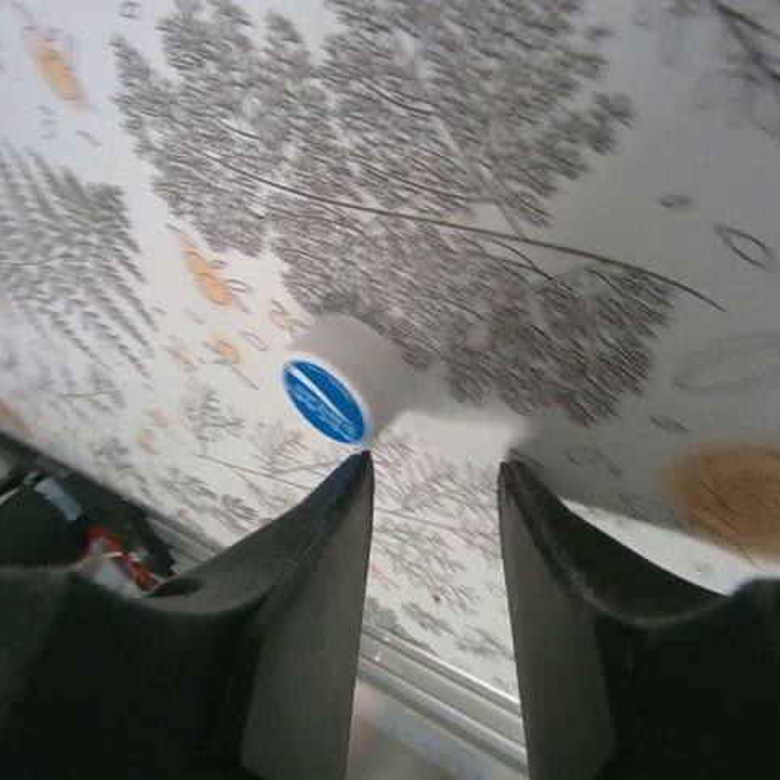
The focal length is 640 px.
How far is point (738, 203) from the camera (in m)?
0.084
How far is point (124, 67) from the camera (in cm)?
13.7
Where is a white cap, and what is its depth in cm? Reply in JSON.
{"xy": [330, 395], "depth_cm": 14.3}
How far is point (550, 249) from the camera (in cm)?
10.5
